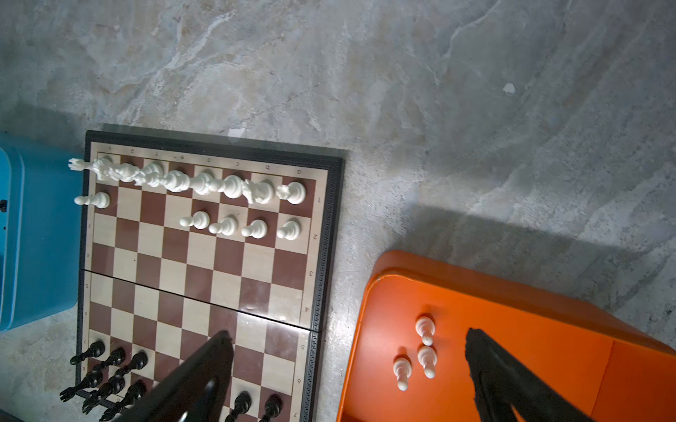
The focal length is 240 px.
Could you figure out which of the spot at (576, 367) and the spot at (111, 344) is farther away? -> spot at (111, 344)
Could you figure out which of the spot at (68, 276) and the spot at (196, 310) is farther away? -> spot at (68, 276)
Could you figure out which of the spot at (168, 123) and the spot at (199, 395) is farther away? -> spot at (168, 123)
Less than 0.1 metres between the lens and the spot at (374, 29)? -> nope
